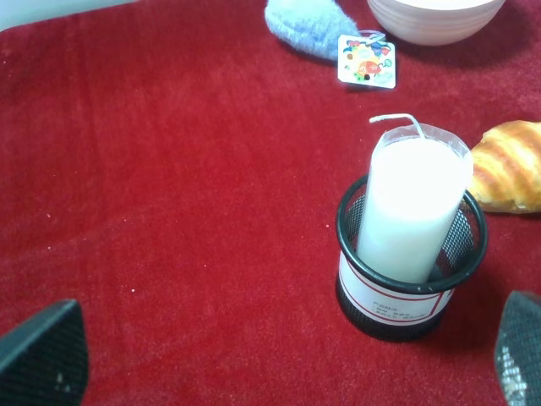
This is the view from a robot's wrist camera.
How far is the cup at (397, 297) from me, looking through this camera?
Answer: 301 millimetres.
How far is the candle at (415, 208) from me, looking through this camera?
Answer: 258 millimetres.
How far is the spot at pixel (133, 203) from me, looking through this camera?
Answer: 444 millimetres.
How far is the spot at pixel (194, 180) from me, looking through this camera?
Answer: 455 millimetres.
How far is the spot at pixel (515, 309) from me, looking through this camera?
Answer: 115 millimetres.
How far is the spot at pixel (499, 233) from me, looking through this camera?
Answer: 410 millimetres.
